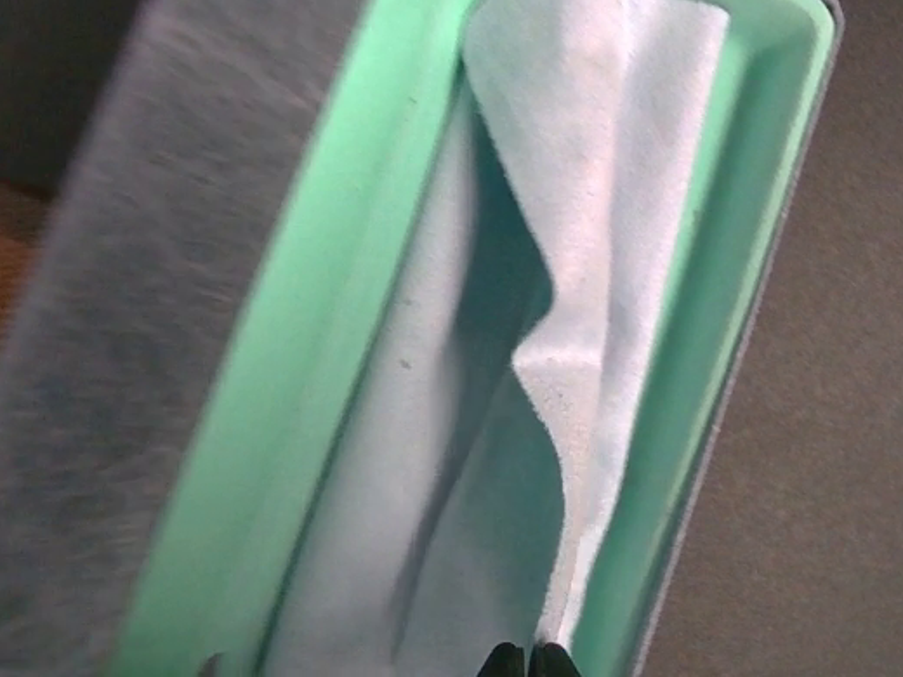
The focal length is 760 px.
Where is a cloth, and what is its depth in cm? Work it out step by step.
Location: (466, 504)
Edge pixels: (389, 307), (642, 388)
Apparent span = sqrt((642 - 389)^2 + (388 - 307)^2) = 266 px
Real span: about 4.7 cm
Distance from the camera = focal length * real span / apparent span = 760 * 4.7 / 266 = 13.4 cm
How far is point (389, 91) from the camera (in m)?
0.119
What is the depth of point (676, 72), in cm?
14.0
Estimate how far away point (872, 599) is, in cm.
14.8
